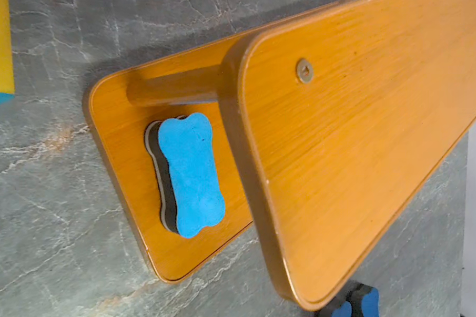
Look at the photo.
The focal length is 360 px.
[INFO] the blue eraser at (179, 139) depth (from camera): 22 centimeters.
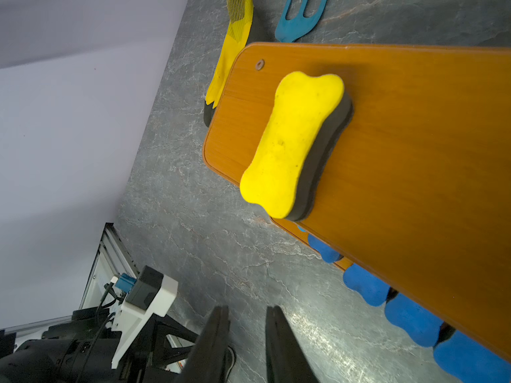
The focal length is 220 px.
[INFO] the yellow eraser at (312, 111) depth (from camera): 11 centimeters.
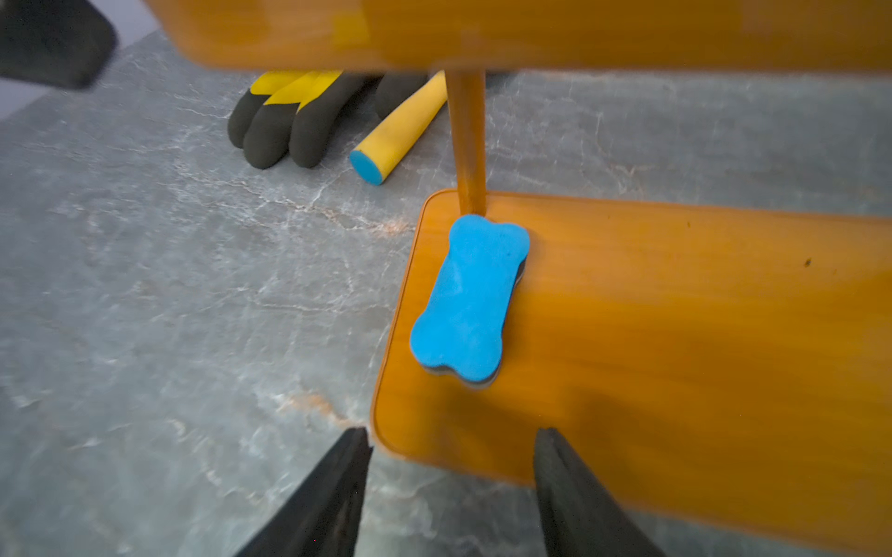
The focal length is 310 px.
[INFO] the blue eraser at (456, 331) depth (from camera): 13 centimeters.
